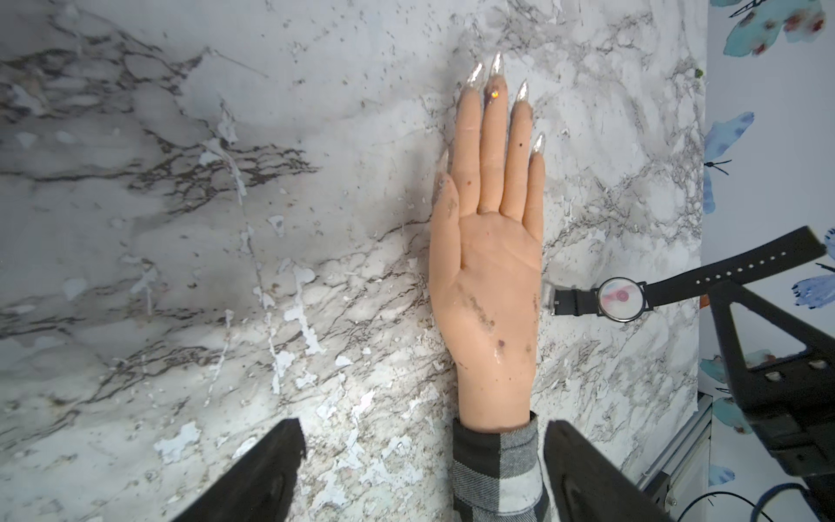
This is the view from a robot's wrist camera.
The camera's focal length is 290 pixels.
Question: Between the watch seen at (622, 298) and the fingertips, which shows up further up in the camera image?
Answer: the watch seen at (622, 298)

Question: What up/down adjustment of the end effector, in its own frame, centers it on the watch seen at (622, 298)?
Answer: 36 mm down

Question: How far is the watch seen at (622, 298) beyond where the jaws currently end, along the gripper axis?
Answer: 130 mm

